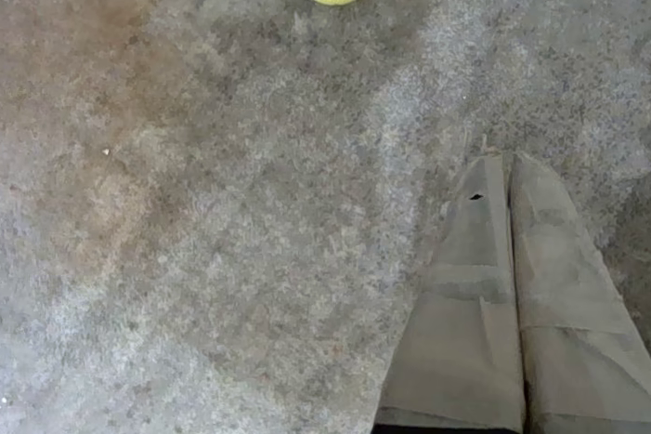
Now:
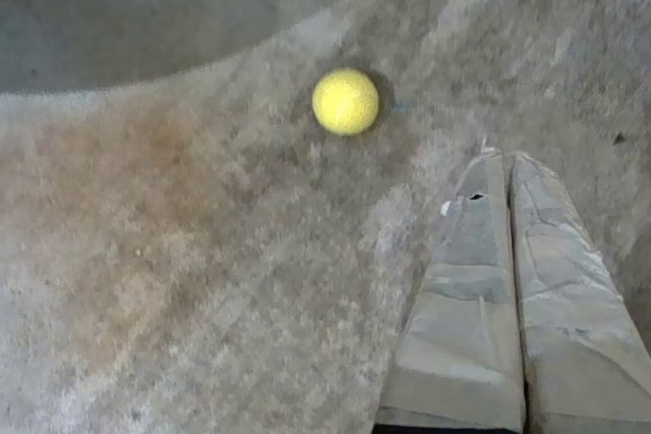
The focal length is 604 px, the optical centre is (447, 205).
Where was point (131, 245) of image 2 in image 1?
[97, 143]
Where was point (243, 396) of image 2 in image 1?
[243, 307]
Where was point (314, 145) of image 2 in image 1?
[299, 17]
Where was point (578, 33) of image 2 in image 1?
out of view
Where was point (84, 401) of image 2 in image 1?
[76, 310]
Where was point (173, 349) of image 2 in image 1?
[162, 258]
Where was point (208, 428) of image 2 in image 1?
[210, 339]
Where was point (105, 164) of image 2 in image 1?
[50, 46]
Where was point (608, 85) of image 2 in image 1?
out of view
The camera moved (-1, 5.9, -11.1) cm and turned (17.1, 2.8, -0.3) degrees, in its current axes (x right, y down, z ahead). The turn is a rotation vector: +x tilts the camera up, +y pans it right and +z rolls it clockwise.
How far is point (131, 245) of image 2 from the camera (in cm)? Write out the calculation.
Match in image 1: (97, 143)
Lens distortion: small
Corrected for the turn = (97, 143) rotated by (-17.1, -2.8, 0.3) degrees = (51, 324)
Parallax in x = 51 - 131 = -80 px
Pixels from centre = 51 - 447 = -396 px
Depth = (focal length * move right - pixels from centre * move ahead) / parallax = (604 * (-1) - (-396) * (-11.1)) / (-80) = (-604 - 4395.6) / (-80) = -4999.6 / (-80) = 62.5 cm
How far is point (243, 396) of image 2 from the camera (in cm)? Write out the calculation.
Match in image 1: (243, 307)
Lens distortion: small
Corrected for the turn = (243, 307) rotated by (-17.1, -2.8, 0.3) degrees = (185, 511)
Parallax in y = 511 - 396 = 115 px
Pixels from centre = 511 - 205 = 306 px
Depth = (focal length * move down - pixels from centre * move ahead) / parallax = (604 * 5.9 - 306 * (-11.1)) / 115 = (3563.6 - (-3396.6)) / 115 = 6960.2 / 115 = 60.5 cm
